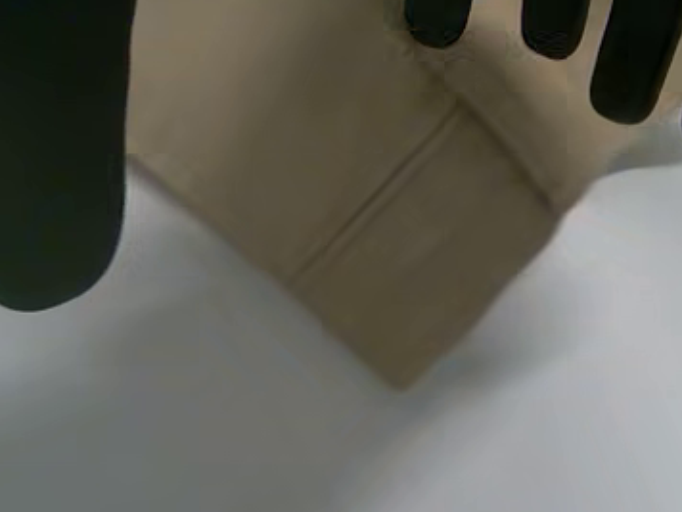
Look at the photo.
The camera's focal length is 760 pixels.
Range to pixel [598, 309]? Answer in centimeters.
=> Pixel [598, 309] sits about 37.5 cm away.
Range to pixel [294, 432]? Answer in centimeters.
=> Pixel [294, 432] sits about 27.3 cm away.
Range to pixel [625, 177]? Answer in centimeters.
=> Pixel [625, 177] sits about 44.8 cm away.
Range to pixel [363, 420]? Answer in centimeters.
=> Pixel [363, 420] sits about 28.8 cm away.
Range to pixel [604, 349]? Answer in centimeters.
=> Pixel [604, 349] sits about 36.2 cm away.
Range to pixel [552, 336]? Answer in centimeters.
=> Pixel [552, 336] sits about 35.3 cm away.
